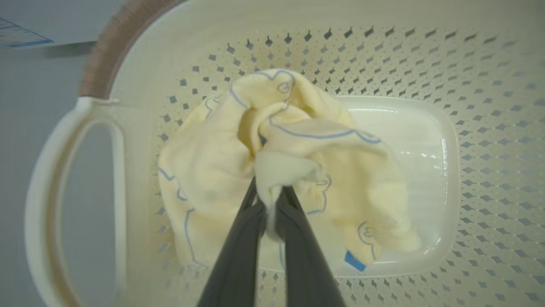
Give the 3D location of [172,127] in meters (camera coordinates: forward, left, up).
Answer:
(0.162, 0.078, 0.016)

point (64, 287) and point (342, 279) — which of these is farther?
point (342, 279)

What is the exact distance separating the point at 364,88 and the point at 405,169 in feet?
0.325

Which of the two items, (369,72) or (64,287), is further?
(369,72)

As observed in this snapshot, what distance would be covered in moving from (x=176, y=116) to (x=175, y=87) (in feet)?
0.073

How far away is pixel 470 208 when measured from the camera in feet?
0.594

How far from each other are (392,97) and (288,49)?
0.134 meters

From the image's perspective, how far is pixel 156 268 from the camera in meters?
0.153

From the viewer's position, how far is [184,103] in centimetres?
16.5

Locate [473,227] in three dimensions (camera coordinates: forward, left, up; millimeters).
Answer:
(176, -176, -70)

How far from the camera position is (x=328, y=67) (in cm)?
18.0

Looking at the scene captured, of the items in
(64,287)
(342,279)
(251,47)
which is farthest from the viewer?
(342,279)

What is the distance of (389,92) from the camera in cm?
21.2

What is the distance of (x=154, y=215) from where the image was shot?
15.9 centimetres

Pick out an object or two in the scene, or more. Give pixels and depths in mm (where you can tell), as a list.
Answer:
- basket (430, 140): 217 mm
- pale yellow clothes (280, 140)

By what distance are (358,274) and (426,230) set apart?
8.6cm

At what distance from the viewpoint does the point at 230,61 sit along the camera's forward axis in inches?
6.34

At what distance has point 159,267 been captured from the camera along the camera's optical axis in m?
0.155
